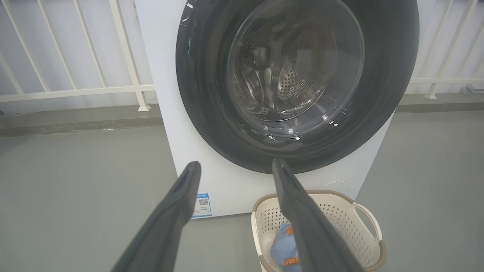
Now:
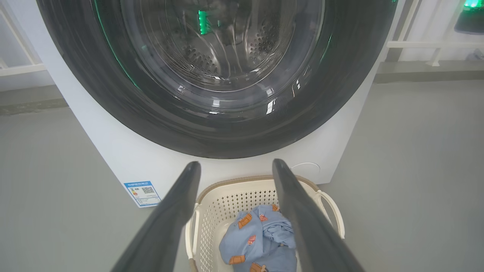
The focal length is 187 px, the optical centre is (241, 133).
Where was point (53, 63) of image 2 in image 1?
[165, 95]
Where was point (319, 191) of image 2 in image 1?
[354, 203]
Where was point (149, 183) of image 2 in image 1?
[207, 195]
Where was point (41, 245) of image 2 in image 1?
[98, 253]
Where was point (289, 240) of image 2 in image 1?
hidden
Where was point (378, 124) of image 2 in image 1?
[388, 150]
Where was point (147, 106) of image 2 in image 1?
[229, 130]
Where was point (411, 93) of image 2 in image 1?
[414, 123]
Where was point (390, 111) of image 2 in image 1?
[397, 138]
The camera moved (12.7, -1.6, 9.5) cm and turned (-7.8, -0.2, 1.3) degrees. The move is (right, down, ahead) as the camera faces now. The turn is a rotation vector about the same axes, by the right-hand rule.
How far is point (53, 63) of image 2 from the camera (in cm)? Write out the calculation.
Match in image 1: (165, 95)
Lens distortion: too large to triangulate
Estimated depth ≈ 26.2 cm
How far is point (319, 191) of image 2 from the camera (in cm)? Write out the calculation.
Match in image 1: (354, 203)
Lens distortion: small
Corrected for the turn = (354, 203) rotated by (7.8, 0.2, -1.3) degrees = (352, 173)
Disparity in x = 352 − 319 = 33 px
Pixels from centre = 352 − 241 = 111 px
Depth = (focal length × move right − pixels from centre × move ahead) ÷ disparity = (187 × 12.7 − 111 × 9.5) ÷ 33 = (2374.9 − 1054.5) ÷ 33 = 1320.4 ÷ 33 = 40.0 cm
